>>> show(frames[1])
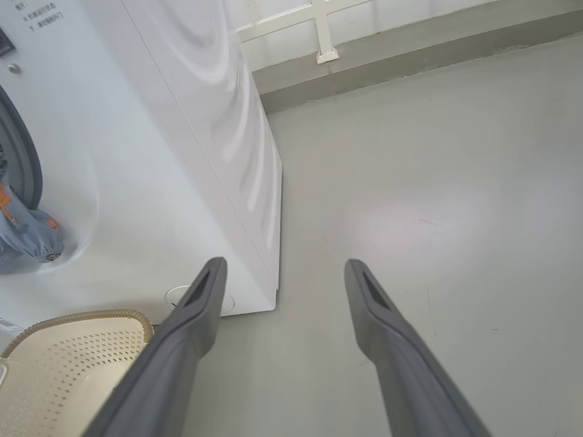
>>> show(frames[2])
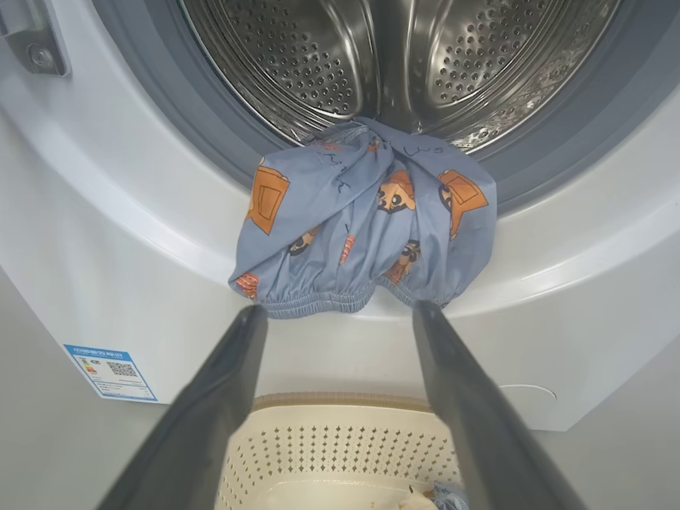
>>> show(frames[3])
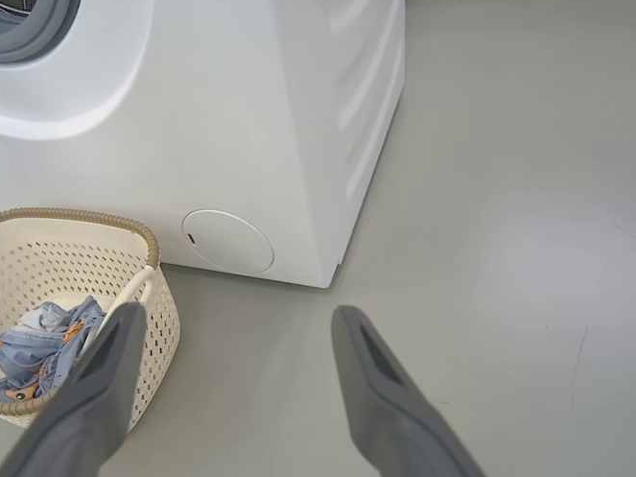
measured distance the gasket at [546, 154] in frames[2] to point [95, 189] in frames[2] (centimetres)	28.7
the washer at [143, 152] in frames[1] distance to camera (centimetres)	26.5
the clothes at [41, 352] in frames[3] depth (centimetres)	45.0
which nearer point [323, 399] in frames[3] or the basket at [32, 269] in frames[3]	point [323, 399] in frames[3]
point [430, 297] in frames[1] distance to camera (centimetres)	44.2
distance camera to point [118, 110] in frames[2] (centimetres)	21.1
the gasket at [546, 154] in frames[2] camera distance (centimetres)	23.0
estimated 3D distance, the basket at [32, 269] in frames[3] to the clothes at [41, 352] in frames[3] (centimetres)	15.0
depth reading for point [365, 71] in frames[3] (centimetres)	50.8
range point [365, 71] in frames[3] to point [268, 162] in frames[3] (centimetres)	18.1
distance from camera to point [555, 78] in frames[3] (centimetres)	74.0
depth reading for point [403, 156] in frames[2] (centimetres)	29.6
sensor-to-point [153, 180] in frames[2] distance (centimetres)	24.4
